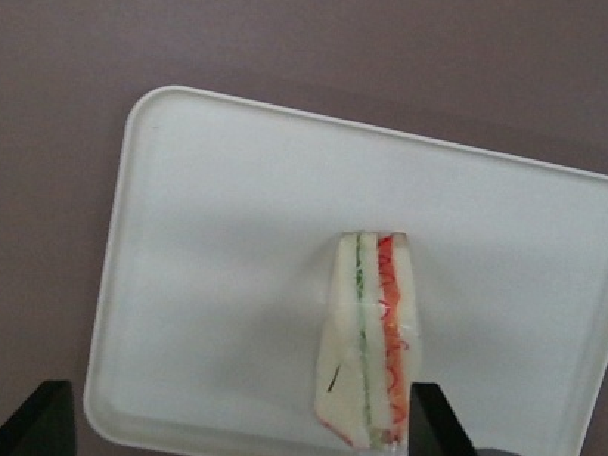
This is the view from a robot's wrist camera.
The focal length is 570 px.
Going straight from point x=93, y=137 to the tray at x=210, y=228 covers 10.2 centimeters.
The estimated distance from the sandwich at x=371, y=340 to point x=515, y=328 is 13.8 centimeters.
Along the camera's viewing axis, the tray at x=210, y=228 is 40.7 centimeters out.
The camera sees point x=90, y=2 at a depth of 37.4 centimeters.
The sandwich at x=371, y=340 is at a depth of 36.2 centimeters.
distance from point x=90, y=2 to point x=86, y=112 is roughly 7.4 centimeters
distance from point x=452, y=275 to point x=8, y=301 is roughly 32.4 centimeters
